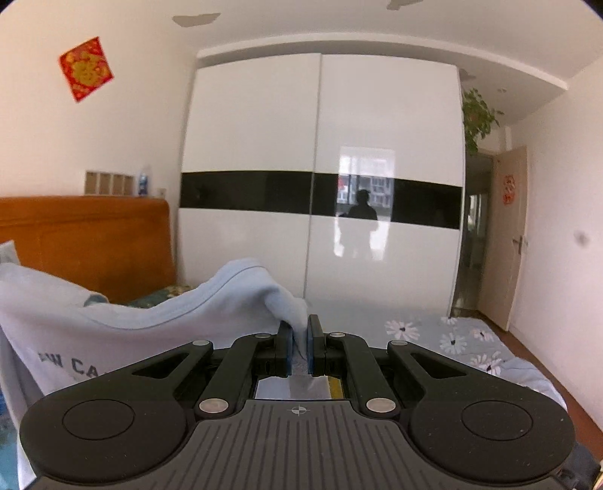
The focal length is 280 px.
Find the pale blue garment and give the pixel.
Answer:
(158,321)

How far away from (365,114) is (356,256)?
100.7cm

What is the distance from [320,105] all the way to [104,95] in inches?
58.59

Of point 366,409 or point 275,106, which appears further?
point 275,106

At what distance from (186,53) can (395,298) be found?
2660mm

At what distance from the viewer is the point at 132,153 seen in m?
1.589

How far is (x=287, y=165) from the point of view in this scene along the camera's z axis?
1.911 m

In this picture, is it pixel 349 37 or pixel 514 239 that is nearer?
pixel 349 37

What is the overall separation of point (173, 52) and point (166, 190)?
120.3 cm

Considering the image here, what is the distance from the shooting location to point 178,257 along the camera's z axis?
2180mm

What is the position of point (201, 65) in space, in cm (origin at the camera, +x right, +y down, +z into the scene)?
(-90.5, -179.5, 204.6)

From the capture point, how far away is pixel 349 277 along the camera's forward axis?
189.8 cm

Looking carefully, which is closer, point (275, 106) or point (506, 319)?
point (275, 106)

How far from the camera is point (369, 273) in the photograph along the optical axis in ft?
6.118

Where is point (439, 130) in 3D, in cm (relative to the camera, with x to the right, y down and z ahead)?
(97.5, -89.1, 163.3)

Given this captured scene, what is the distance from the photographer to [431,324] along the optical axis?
1.391m

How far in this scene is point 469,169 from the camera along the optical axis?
2984 mm

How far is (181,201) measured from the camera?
2.141m
